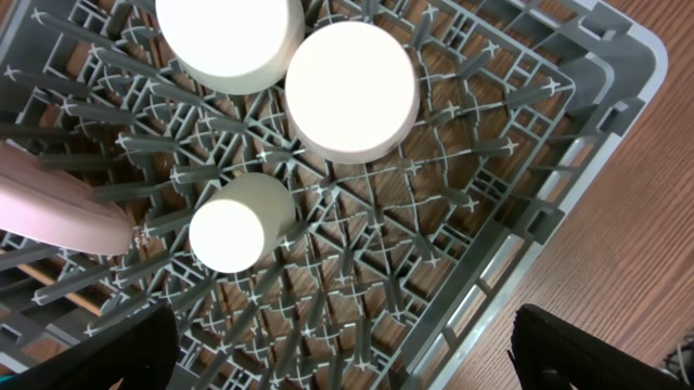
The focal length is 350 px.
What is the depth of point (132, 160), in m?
0.356
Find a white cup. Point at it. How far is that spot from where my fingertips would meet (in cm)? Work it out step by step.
Where the fingertips would meet: pixel (343, 322), depth ≈ 9.5 cm
White cup: pixel (242, 221), depth ≈ 25.7 cm
Forward = object depth − fingertip depth = 25.7 − 9.5 = 16.2 cm
Right of the fingertips ≈ -7.4 cm
Down from the fingertips ≈ -1.4 cm
Distance = √(forward² + right² + down²) = √(16.2² + (-7.4)² + (-1.4)²) = 17.9 cm
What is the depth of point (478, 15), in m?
0.333
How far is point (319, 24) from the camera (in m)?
0.338
